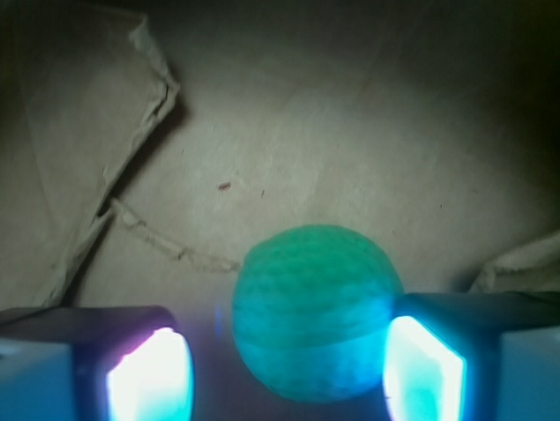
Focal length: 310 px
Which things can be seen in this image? A green ball, a cardboard-like surface with torn or folded edges, and two gripper fingers are in view.
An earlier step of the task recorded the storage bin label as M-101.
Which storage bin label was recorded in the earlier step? The recorded storage bin label was M-101.
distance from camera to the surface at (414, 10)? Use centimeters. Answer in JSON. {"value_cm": 8.2}
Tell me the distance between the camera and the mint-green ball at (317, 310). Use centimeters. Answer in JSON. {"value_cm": 7.4}
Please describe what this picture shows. A green, textured ball rests on a brownish surface resembling cardboard, with the brightly lit tips of a gripper visible at the lower left and lower right.
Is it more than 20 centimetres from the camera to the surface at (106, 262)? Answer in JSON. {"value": false}
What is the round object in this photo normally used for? Play or sport
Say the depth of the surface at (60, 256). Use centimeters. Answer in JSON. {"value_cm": 8.6}
